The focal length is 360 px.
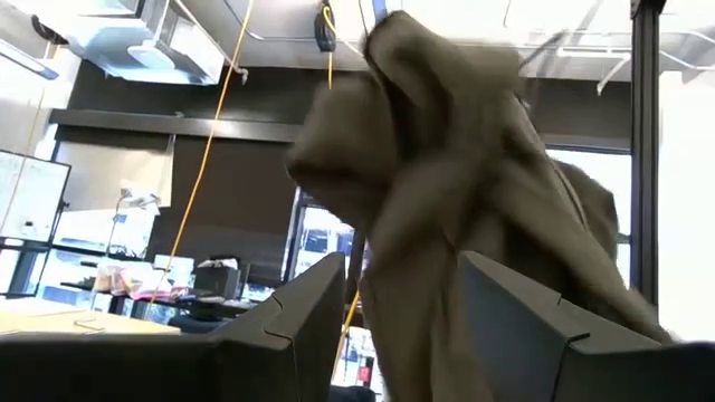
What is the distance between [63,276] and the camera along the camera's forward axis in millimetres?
3431

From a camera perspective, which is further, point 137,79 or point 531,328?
point 137,79

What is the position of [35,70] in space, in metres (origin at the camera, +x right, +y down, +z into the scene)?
(-3.179, -1.306, 3.492)

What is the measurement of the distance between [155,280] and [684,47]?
13.932 ft

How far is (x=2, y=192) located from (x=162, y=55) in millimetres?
1947

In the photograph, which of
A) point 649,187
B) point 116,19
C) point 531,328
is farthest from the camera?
point 116,19

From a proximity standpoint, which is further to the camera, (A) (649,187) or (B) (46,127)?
(B) (46,127)

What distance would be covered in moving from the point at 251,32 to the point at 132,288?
7.776 ft

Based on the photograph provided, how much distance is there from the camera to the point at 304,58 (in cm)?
350.2

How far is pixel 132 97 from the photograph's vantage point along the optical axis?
150.32 inches

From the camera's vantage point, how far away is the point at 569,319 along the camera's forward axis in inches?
2.46

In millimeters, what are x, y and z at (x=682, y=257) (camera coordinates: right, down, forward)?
(2489, 409, 2771)

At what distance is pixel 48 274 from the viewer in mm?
3451

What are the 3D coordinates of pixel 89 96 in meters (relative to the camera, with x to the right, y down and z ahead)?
(-2.945, -1.175, 3.883)

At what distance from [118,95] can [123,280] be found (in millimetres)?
2564

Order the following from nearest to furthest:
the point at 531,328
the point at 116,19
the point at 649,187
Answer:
1. the point at 531,328
2. the point at 649,187
3. the point at 116,19

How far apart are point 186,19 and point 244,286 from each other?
2.412 metres

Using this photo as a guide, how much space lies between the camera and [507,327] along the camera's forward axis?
7.3 cm

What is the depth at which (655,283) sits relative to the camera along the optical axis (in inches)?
25.07

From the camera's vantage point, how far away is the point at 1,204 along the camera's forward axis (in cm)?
324.8

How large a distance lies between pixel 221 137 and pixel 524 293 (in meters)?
3.849

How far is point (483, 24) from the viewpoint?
2765 millimetres
